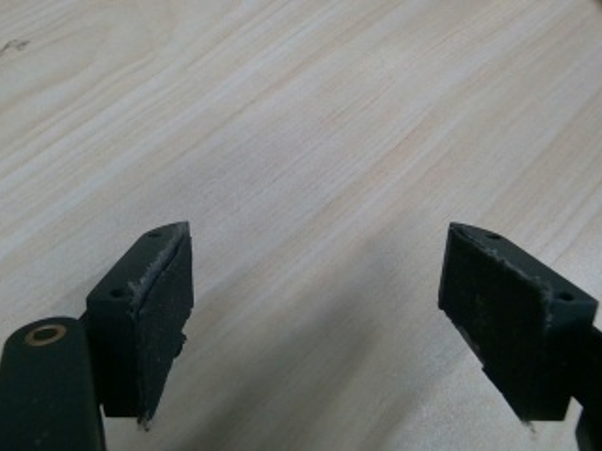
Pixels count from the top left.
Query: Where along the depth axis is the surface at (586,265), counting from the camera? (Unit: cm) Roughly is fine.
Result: Estimated at 14 cm.
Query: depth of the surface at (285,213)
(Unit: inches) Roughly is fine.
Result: The surface at (285,213) sits about 5 in away.
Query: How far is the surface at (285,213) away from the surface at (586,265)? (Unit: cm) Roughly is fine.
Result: Close to 10 cm.
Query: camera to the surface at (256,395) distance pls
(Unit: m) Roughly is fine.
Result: That's 0.12 m.
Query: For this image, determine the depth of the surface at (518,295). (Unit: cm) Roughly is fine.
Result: 8 cm.
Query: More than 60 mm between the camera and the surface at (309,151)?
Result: Yes
